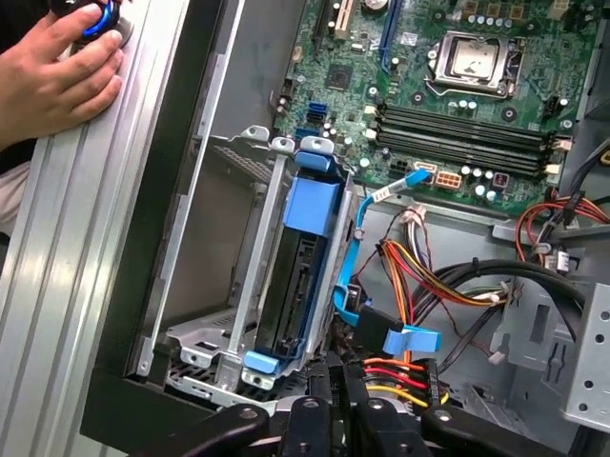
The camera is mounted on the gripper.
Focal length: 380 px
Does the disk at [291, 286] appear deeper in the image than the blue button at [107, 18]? no
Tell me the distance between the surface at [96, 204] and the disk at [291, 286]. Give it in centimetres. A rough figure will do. About 30 centimetres apart.
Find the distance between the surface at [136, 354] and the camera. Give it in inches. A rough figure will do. Somewhere near 8 inches.
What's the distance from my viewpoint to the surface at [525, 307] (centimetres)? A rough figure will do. Roughly 26 centimetres from the viewpoint.
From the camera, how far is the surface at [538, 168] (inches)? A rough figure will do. The camera is 12 inches from the surface at [538, 168].
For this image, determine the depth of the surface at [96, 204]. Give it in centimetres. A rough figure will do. Around 40 centimetres.
